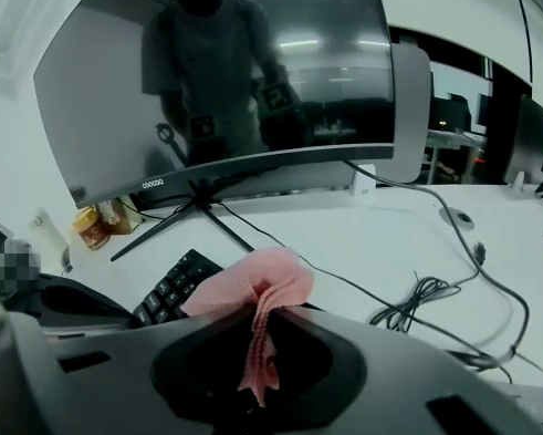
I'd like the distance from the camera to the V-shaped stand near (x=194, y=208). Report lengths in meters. 0.311 meters
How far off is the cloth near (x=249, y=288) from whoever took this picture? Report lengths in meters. 0.108 meters
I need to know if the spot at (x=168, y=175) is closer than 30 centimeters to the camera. yep
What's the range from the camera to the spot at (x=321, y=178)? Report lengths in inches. 11.7 inches
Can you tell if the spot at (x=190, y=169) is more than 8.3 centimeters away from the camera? yep
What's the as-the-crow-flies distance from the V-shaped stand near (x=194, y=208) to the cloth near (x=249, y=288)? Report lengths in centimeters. 25.5 centimeters
